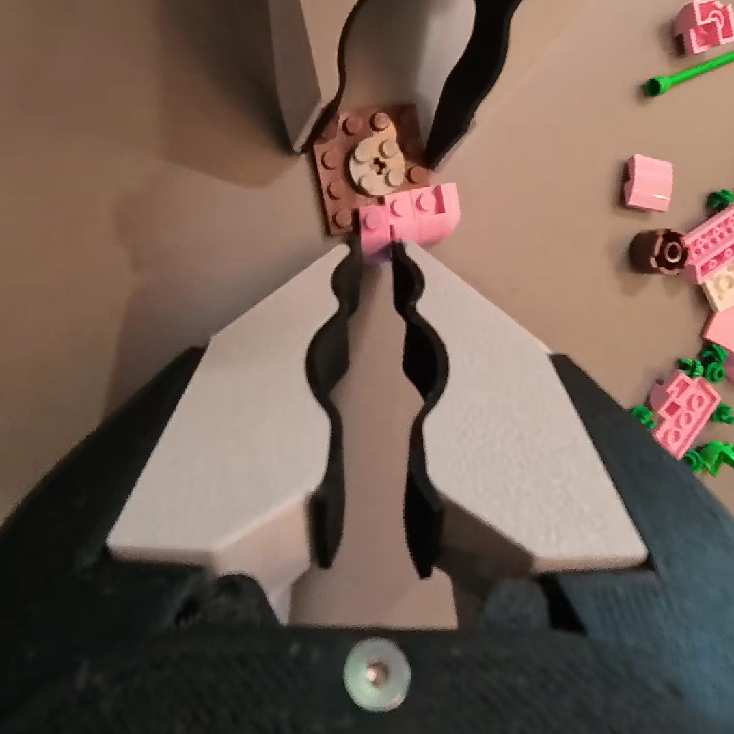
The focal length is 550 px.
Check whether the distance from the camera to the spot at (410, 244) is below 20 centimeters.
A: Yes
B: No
A: Yes
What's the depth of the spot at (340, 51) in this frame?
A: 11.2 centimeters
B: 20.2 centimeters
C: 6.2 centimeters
A: 11.2 centimeters
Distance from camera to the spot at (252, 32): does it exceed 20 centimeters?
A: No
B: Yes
A: No
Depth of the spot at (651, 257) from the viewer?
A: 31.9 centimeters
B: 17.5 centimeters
B: 17.5 centimeters
